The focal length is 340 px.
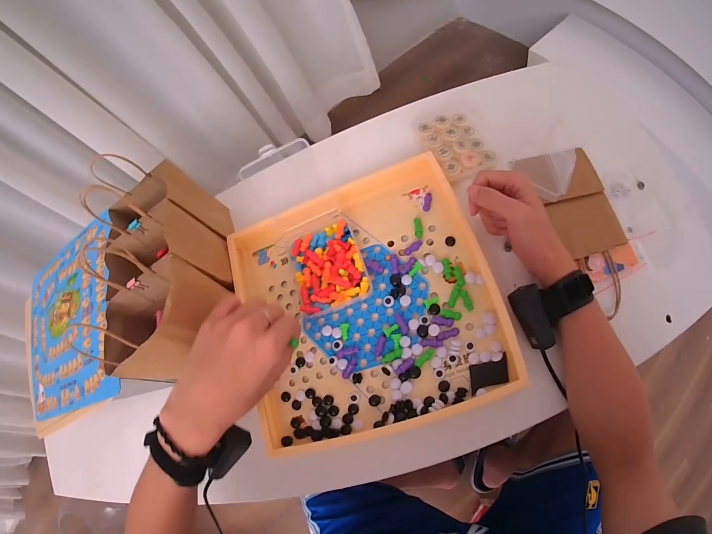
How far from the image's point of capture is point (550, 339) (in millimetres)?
317

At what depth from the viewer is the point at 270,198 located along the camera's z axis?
0.498 meters

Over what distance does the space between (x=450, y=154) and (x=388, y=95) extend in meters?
1.060

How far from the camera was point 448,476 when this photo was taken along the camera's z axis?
2.454 feet

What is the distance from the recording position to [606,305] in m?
0.326

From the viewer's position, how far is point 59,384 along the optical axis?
34.1 cm

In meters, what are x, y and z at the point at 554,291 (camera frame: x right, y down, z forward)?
(0.207, 0.022, 0.312)

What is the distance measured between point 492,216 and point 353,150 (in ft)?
0.754

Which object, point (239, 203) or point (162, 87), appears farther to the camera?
point (162, 87)

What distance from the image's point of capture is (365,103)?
4.452 feet

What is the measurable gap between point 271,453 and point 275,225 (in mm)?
295

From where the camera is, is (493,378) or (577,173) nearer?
(577,173)

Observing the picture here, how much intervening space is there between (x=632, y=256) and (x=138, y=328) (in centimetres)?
63.8

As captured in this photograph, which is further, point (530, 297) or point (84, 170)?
point (84, 170)

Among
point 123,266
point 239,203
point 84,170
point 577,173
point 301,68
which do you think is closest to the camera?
point 123,266

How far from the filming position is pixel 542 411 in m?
0.315

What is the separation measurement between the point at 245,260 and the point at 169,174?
6.43 inches

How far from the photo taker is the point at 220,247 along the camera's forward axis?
0.429 m

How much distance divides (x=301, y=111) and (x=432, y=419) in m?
0.917

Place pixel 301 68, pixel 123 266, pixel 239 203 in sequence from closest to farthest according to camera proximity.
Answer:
pixel 123 266 → pixel 239 203 → pixel 301 68

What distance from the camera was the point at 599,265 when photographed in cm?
35.0

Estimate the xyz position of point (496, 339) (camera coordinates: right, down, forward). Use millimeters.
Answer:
(157, 77, 352)

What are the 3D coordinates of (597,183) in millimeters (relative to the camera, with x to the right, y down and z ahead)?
(337, -118, 376)
